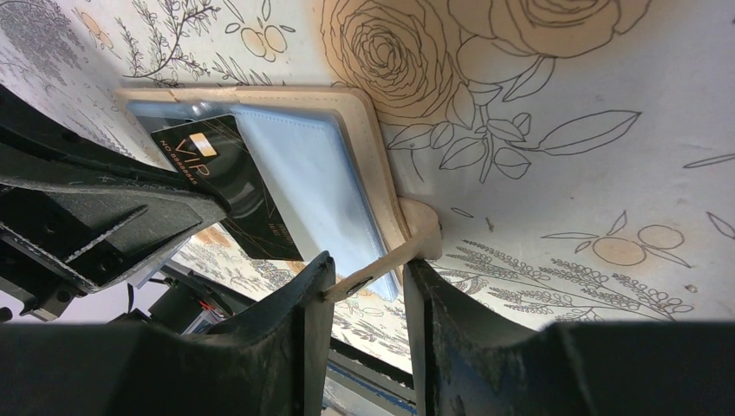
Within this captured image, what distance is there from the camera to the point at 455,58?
0.272ft

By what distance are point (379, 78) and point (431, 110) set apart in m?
0.016

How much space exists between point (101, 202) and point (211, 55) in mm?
97

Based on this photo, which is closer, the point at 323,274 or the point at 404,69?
the point at 404,69

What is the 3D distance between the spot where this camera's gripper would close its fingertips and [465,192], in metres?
0.053

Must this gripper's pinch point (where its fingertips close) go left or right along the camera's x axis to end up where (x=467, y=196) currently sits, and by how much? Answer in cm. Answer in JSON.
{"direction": "right", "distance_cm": 3.0}

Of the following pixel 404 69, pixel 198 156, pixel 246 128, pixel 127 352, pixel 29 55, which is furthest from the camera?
pixel 29 55

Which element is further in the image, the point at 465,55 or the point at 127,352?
the point at 465,55

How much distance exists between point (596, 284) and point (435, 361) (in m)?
0.062

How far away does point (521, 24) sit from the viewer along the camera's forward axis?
71mm

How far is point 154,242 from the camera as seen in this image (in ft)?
0.631

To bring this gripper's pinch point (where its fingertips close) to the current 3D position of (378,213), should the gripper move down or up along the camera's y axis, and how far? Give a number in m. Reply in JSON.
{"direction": "up", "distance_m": 0.018}

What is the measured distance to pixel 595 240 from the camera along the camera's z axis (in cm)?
9.7

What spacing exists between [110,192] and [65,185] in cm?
1.7

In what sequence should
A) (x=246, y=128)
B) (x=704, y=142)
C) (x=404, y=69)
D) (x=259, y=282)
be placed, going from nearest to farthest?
1. (x=704, y=142)
2. (x=404, y=69)
3. (x=246, y=128)
4. (x=259, y=282)

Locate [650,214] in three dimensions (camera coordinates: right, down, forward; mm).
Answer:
(63, 0, 84)

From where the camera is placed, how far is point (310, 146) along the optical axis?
0.125m

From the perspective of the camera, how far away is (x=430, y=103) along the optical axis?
0.095 metres

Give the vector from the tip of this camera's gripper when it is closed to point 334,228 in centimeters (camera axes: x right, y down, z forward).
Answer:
(-1.4, -1.2, 0.4)

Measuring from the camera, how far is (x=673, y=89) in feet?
0.212

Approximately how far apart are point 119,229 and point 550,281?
19.0cm

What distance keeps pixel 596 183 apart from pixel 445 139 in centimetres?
3.8

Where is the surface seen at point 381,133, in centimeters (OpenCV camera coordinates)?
(0.3, -2.4, 11.2)

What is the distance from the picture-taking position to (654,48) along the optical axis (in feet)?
0.204

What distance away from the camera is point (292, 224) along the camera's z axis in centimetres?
17.6

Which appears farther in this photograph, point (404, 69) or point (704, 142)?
point (404, 69)

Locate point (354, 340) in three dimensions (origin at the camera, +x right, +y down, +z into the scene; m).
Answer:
(-0.013, 0.101, 0.297)
